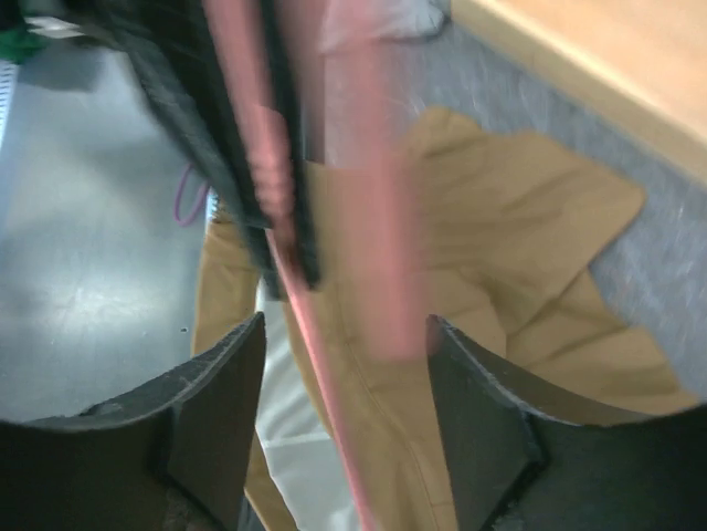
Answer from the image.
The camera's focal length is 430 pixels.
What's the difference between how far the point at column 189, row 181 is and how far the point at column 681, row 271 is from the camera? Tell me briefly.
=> Close to 12.8 cm.
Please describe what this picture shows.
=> A close-up view between two dark gripper fingers shows a tan garment lying on a grey surface, with blurred pink and black objects in front of it and a wooden object at the upper right.
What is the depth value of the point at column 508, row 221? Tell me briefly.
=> 47.2 cm or so.
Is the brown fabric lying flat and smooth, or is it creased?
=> The brown fabric is creased.
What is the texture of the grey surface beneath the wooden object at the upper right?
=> Mottled and speckled
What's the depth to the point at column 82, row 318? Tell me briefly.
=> Estimated at 52.6 cm.
